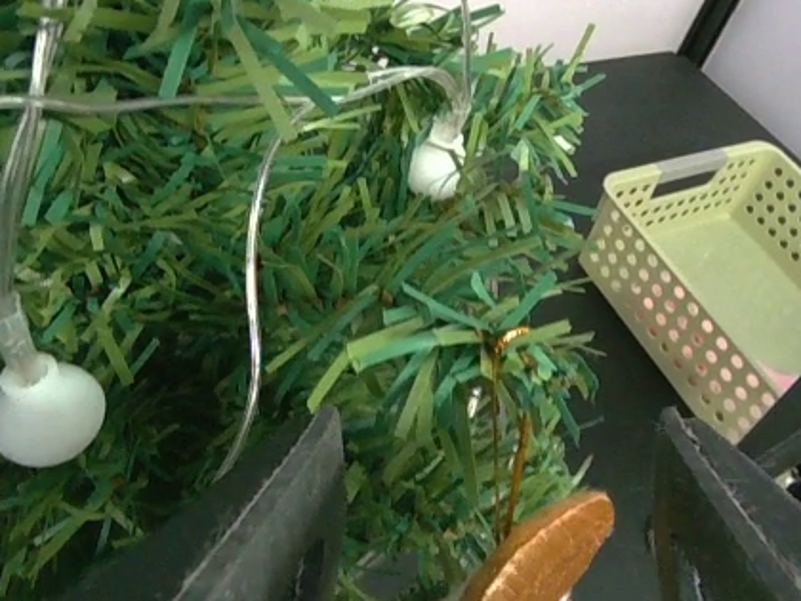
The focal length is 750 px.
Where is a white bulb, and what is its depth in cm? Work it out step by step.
Location: (46, 420)
Edge pixels: (29, 466), (63, 363)
Span in pixels = √((63 − 29)² + (466 − 363)²) = 108 px
True span ≈ 1.6 cm
Depth = focal length × true span / span in pixels = 750 × 1.6 / 108 = 11.1 cm
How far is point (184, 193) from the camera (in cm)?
12.7
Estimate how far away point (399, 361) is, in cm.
12.3
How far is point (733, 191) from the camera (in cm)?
67.9
